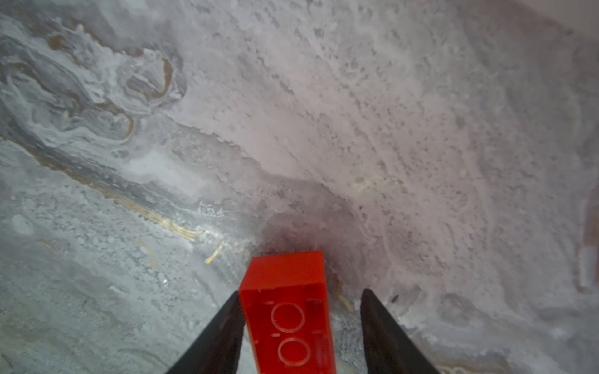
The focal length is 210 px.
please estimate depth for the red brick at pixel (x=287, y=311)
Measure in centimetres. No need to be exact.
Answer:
Approx. 8 centimetres
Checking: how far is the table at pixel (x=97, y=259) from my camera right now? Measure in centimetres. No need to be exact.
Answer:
Approx. 11 centimetres
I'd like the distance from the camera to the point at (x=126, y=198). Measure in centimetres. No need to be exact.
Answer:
Approx. 10 centimetres
